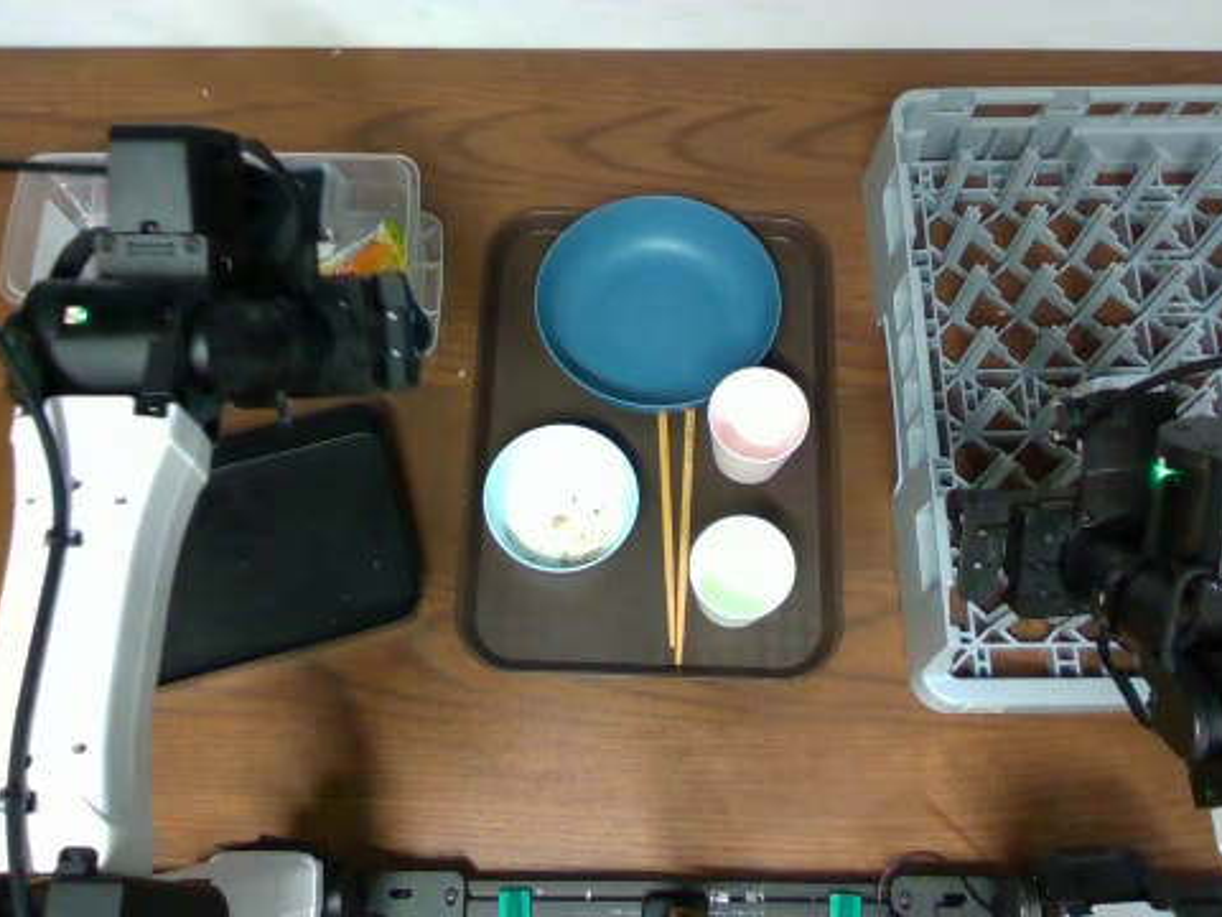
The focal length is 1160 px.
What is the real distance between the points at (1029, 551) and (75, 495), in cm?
46.8
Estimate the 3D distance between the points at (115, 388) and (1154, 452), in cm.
44.9
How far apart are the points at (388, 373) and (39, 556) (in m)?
0.249
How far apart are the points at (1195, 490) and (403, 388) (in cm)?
40.0
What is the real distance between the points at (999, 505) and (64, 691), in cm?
46.8
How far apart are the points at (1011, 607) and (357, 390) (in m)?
0.377
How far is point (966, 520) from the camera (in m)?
0.643
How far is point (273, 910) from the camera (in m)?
0.629
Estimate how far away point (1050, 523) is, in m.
0.620
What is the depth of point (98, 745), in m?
0.414
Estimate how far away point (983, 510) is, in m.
0.636
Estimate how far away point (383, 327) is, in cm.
65.0
